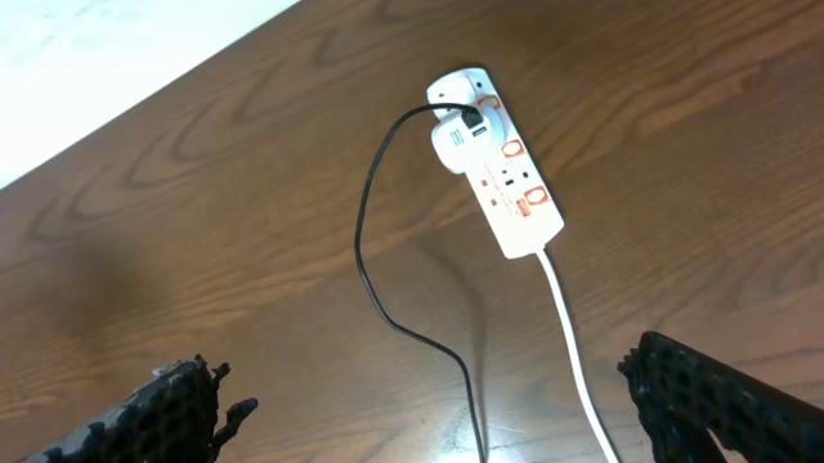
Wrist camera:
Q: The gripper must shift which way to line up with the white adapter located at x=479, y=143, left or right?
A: right
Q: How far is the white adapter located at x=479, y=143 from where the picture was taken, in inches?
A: 15.8 inches
